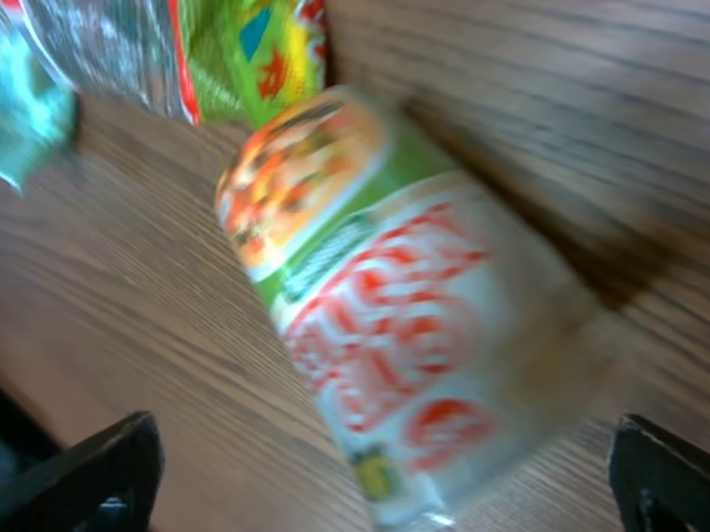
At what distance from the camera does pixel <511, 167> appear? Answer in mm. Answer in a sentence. From the lens, pixel <511, 167> is about 163 millimetres away.
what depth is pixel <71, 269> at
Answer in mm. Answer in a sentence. The distance from the camera to pixel <71, 269> is 333 millimetres.
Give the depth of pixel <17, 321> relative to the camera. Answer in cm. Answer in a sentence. Measured from the camera, pixel <17, 321> is 39.9 centimetres away.
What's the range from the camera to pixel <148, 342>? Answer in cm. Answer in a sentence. The camera is separated from pixel <148, 342> by 30.8 centimetres.
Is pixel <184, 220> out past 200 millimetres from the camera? yes
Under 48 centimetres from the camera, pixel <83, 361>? yes
